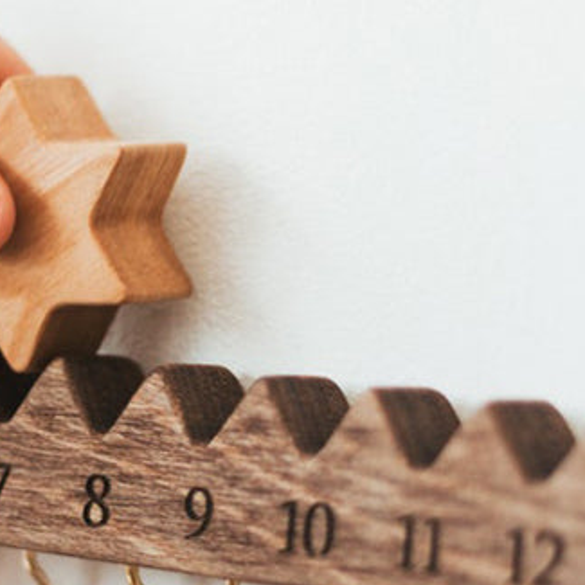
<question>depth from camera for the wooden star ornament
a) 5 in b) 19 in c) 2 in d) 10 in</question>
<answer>b</answer>
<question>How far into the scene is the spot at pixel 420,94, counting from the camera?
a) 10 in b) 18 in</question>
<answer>b</answer>
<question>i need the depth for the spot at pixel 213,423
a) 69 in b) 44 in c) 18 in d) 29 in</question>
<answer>c</answer>
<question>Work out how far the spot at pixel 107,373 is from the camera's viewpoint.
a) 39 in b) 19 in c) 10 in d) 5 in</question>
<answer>b</answer>
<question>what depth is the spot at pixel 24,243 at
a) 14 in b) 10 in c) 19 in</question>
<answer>c</answer>
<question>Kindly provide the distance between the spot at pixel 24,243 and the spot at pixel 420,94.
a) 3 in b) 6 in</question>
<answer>a</answer>
